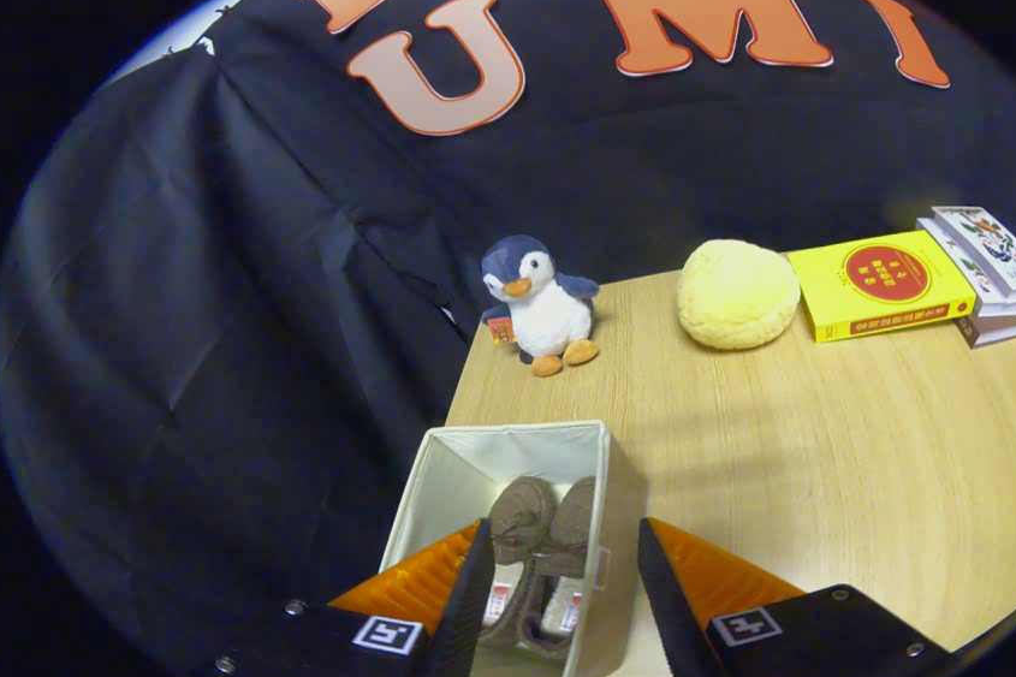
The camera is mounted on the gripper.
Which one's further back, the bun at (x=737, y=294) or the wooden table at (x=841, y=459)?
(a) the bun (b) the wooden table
(a) the bun
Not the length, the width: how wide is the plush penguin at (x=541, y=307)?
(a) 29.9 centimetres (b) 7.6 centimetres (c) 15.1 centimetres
(c) 15.1 centimetres
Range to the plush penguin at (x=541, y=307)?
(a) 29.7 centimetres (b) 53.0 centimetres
(b) 53.0 centimetres
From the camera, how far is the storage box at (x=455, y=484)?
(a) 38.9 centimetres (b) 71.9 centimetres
(a) 38.9 centimetres
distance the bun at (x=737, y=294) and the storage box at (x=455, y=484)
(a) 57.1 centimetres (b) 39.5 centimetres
(b) 39.5 centimetres
